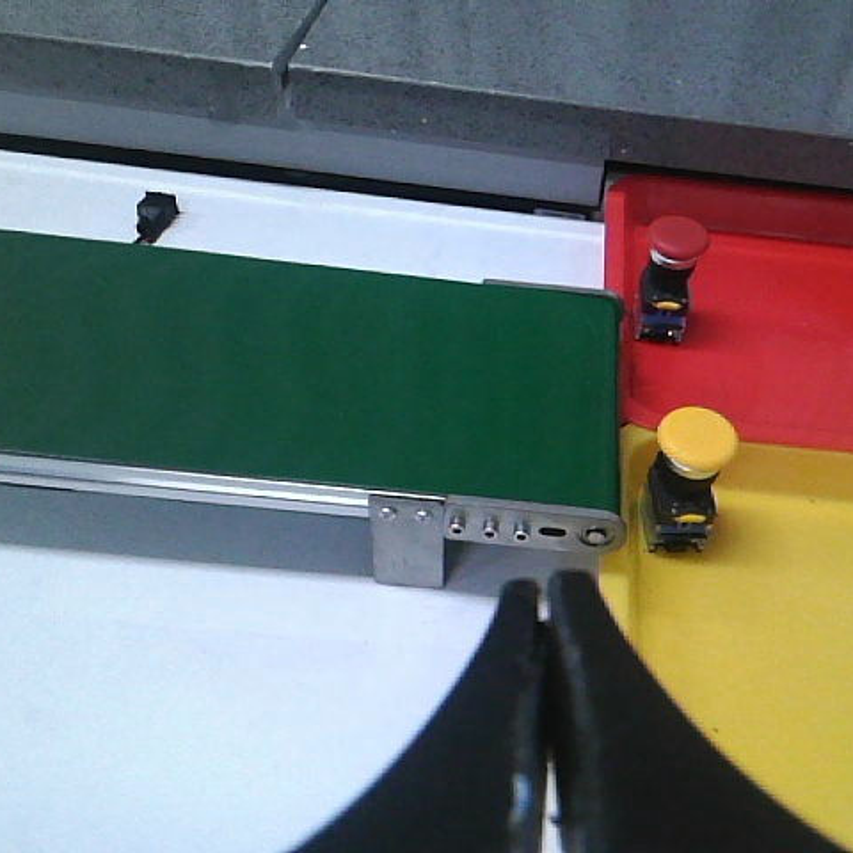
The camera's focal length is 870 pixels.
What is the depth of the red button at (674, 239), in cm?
51.9
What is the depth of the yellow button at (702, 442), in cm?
42.3
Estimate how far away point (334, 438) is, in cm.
39.7
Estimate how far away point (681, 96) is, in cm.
59.6
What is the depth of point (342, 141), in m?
0.625
